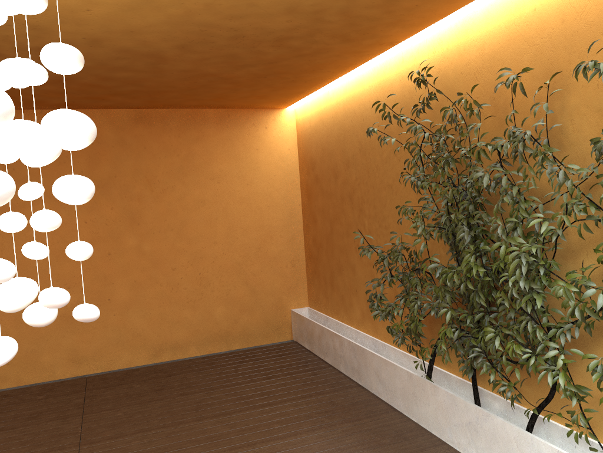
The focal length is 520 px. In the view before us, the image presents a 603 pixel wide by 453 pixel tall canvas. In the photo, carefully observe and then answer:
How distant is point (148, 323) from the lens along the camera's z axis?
6.19 m

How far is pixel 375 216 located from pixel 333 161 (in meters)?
1.07

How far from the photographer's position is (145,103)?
5793 millimetres

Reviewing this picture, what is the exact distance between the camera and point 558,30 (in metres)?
2.87

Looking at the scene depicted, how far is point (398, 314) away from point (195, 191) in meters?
3.31

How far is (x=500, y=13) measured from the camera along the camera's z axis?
327cm

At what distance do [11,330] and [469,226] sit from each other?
4998 millimetres

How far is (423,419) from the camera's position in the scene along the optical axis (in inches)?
159

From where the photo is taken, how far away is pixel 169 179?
623 centimetres

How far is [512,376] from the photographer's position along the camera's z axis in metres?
3.44

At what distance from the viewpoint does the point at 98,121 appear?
5937mm

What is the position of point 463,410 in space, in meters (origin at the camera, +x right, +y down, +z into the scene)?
(1.10, 1.25, 3.55)

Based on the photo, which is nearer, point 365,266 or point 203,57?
point 203,57

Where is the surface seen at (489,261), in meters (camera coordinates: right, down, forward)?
(1.16, 0.22, 3.22)

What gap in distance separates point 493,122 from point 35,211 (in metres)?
4.81

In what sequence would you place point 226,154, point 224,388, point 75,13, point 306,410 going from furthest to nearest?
point 226,154 → point 224,388 → point 306,410 → point 75,13

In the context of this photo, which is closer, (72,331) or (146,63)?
(146,63)

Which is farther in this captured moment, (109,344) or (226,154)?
(226,154)

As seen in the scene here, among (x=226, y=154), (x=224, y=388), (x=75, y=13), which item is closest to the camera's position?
(x=75, y=13)

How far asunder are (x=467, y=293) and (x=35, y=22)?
321 cm

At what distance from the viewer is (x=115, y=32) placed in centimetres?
342

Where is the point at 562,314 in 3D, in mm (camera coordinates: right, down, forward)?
(1381, 466, 2767)

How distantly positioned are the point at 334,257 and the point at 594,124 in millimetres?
3578
